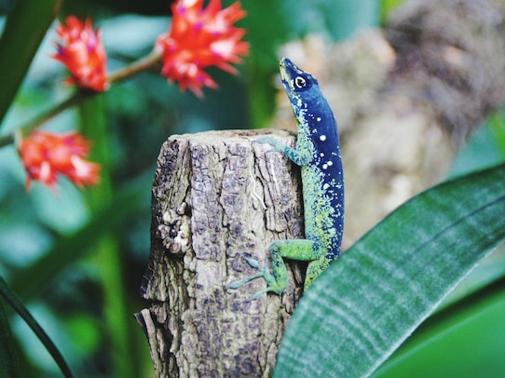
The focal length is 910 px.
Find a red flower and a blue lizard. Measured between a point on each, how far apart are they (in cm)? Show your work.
Red flower: at (57, 158), depth ≈ 32.5 cm
Blue lizard: at (313, 184), depth ≈ 30.0 cm
Offset across the image ≈ 9.2 cm
Depth offset = 32.5 - 30.0 = 2.5 cm
Total distance = √(offset across the image² + depth offset²) = √(9.2² + 2.5²) = 9.5 cm
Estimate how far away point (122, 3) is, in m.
0.401
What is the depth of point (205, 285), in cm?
27.0
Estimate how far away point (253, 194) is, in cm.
27.7
